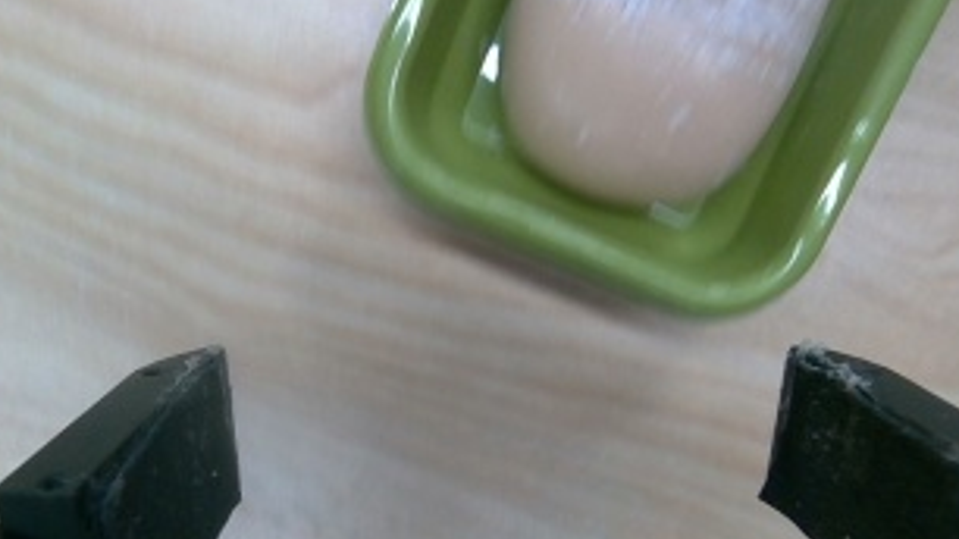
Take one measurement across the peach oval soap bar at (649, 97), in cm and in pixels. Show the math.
True size: about 5.2 cm
Endpoints: (506, 97), (785, 97)
Size in the image = 785 - 506 = 279 px
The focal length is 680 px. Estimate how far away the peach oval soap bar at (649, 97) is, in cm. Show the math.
Depth = focal length * true size / size in the image = 680 * 5.2 / 279 = 12.7 cm
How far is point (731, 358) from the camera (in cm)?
17.2
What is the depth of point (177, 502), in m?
0.081
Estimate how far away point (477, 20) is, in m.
0.144
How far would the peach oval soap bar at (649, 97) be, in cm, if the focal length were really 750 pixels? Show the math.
Depth = focal length * true size / size in the image = 750 * 5.2 / 279 = 14.0 cm
